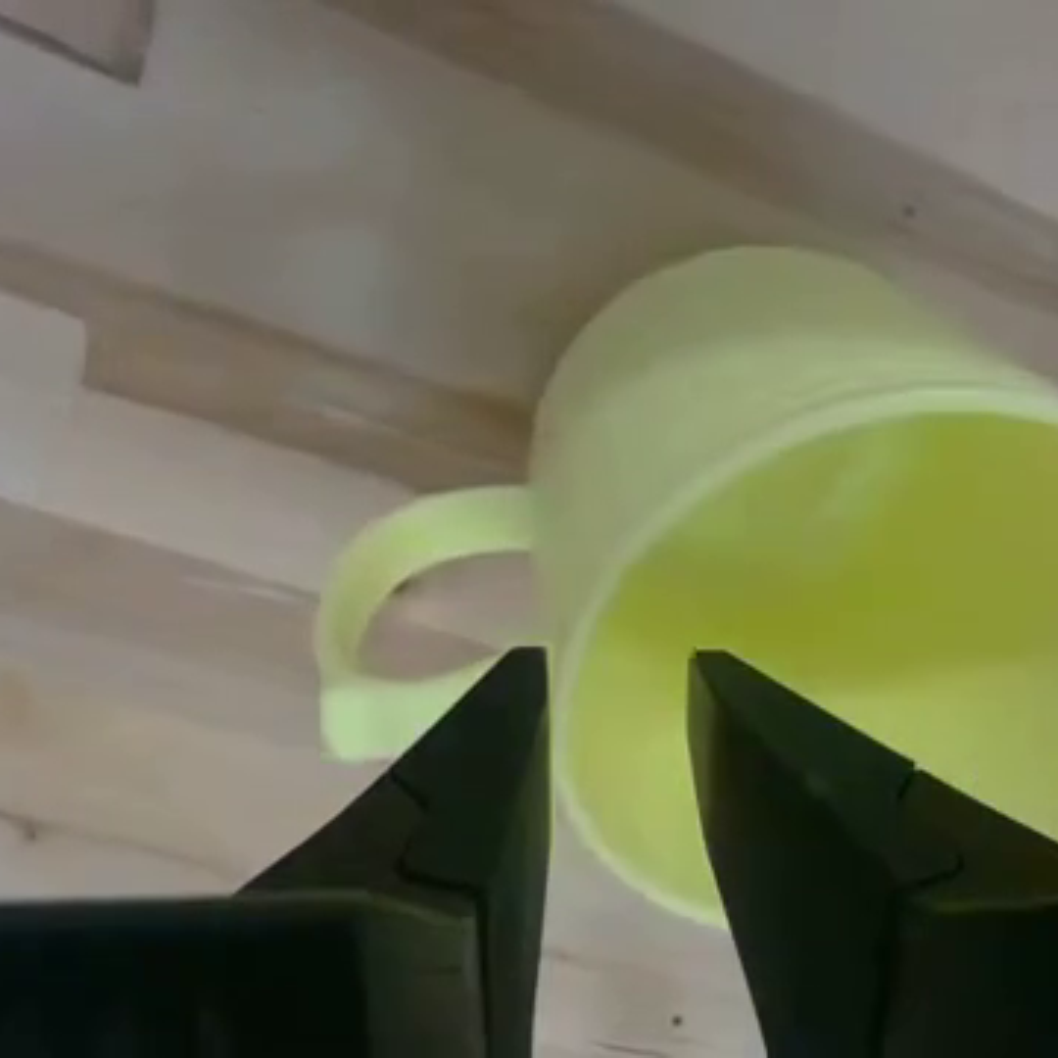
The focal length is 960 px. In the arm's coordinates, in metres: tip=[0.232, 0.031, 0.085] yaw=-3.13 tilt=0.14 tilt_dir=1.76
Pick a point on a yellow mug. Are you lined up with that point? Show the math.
Yellow mug: pixel (827, 501)
Spot straight below the gripper: (591, 392)
Gap right in the picture ≈ 0.047 m
Gap up in the picture ≈ -0.019 m
Picture right, in the arm's axes = (cos(yaw), sin(yaw)) = (cos(-3.13), sin(-3.13)) = (-1.000, -0.012)
Picture up, in the arm's axes = (-sin(yaw), cos(yaw)) = (0.012, -1.000)
Move = gap right · picture right + gap up · picture up = 0.047 · (-1.000, -0.012) + (-0.019) · (0.012, -1.000) = (-0.047, 0.018) m
New position = tip + move = (0.232, 0.031) + (-0.047, 0.018) = (0.185, 0.049) m
Distance to move = √((-0.047)² + 0.018²) = 0.050 m
Lined up (within 0.02 m)? 0.050 ≥ 0.02, so no
